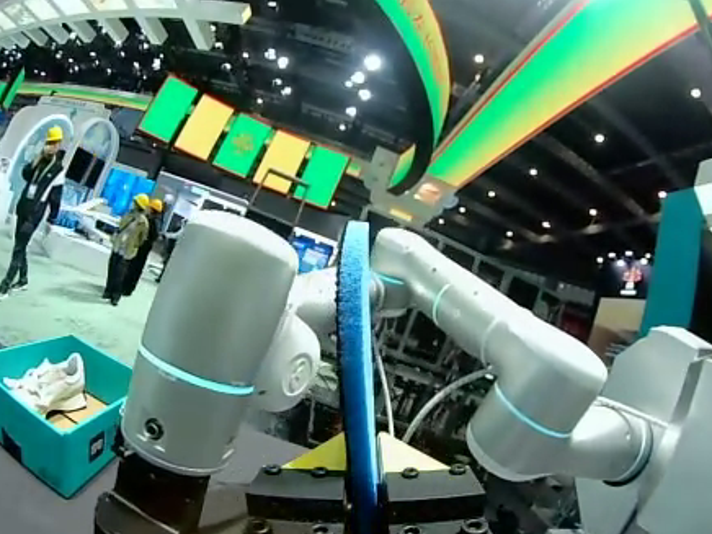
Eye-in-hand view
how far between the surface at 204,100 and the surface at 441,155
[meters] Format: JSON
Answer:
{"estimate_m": 5.33}
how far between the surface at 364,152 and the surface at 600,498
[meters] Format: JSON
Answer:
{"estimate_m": 7.91}
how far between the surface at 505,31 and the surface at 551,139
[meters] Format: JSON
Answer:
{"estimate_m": 2.25}
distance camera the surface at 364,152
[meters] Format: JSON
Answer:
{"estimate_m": 7.67}
